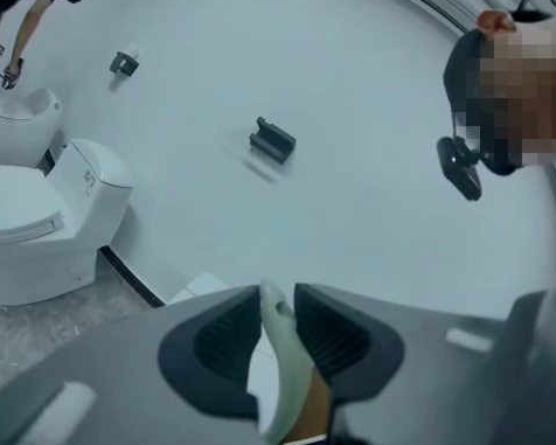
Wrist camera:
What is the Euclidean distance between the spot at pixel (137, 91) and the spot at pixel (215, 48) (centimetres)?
Roughly 54 cm.
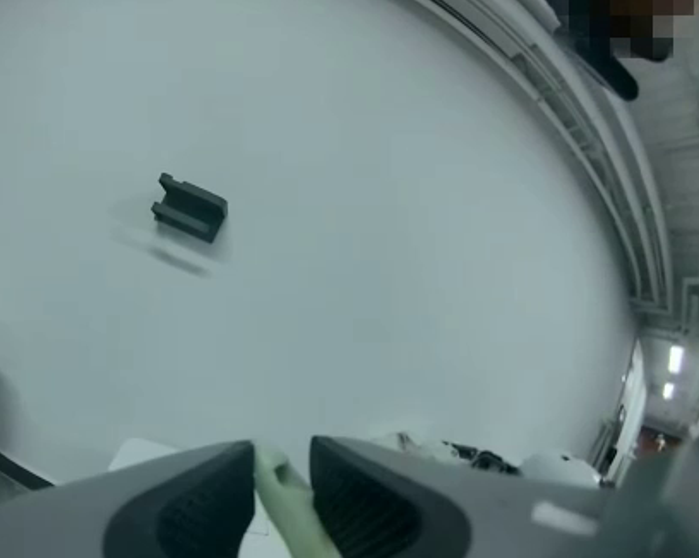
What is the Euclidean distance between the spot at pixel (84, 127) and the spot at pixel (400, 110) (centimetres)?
Roughly 103 cm.
